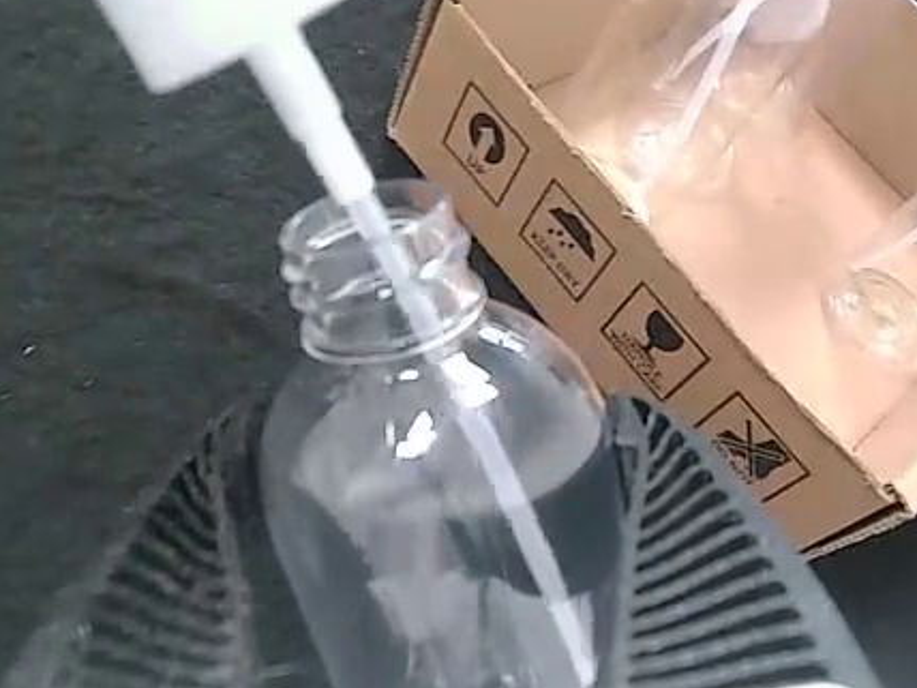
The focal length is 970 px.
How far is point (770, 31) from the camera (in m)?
0.205
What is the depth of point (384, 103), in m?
0.272
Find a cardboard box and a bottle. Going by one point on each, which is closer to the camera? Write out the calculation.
Cardboard box: pixel (680, 313), depth ≈ 20.9 cm
Bottle: pixel (461, 682), depth ≈ 11.8 cm
Comparison: 11.8 < 20.9
Closer: bottle
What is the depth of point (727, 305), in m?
0.270
